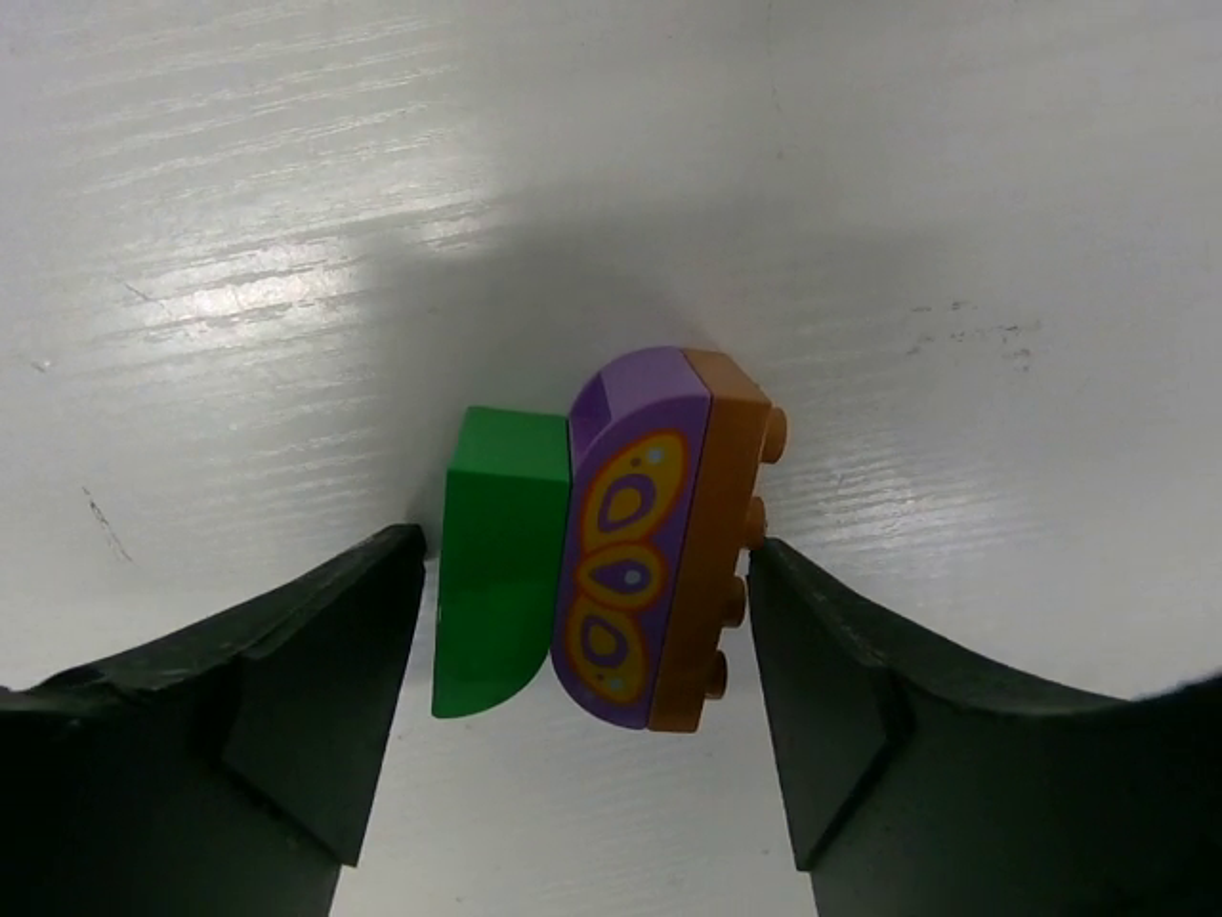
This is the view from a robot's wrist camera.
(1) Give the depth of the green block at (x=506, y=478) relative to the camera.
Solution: around 114 millimeters
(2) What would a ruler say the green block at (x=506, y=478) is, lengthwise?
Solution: around 52 millimeters
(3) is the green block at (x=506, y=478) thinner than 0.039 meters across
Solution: yes
